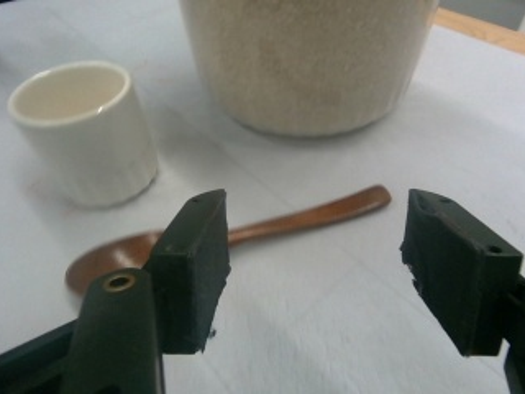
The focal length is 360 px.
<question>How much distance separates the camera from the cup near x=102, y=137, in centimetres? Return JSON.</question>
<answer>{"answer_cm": 18.9}</answer>
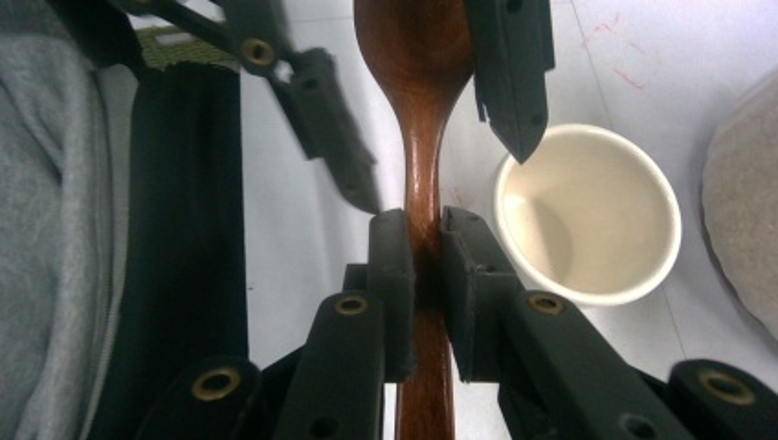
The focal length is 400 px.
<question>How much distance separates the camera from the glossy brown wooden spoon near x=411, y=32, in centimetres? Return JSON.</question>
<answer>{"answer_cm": 9.2}</answer>
